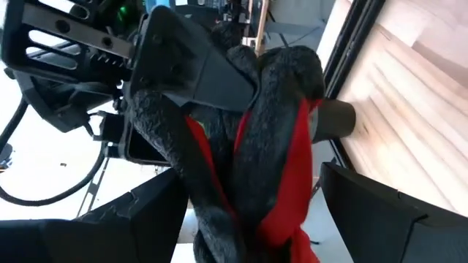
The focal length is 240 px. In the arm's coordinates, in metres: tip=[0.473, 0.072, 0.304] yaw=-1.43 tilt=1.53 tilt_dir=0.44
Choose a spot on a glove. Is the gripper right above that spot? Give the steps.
Glove: pixel (271, 146)
Going straight down, the gripper lands: right of the image
Offset right in the image ≈ 0.024 m, ignoring height (the point only appears left of the landing spot because of the viewpoint)
Offset up in the image ≈ -0.008 m
Image right, in the arm's axes = (cos(yaw), sin(yaw)) = (cos(-1.43), sin(-1.43)) = (0.140, -0.990)
Image up, in the arm's axes = (-sin(yaw), cos(yaw)) = (0.990, 0.140)
Move = offset right · image right + offset up · image up = 0.024 · (0.140, -0.990) + (-0.008) · (0.990, 0.140) = (-0.005, -0.025) m
Target = tip + move = (0.473, 0.072) + (-0.005, -0.025) = (0.468, 0.047) m
Length of the move = √((-0.005)² + (-0.025)²) = 0.025 m
Lined up (within 0.02 m)? 0.025 ≥ 0.02, so no
